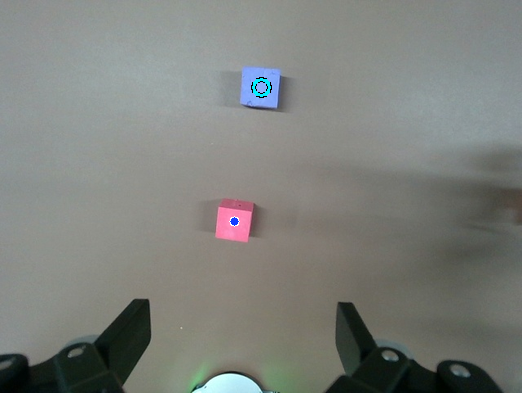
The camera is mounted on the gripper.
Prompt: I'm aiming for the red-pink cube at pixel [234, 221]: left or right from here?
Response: Left.

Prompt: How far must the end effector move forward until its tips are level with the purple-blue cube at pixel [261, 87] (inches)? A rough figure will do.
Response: 14 inches.

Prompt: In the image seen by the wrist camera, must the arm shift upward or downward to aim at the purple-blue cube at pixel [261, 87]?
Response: Up.

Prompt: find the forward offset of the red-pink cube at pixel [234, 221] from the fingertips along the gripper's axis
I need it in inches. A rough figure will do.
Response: 16 inches.

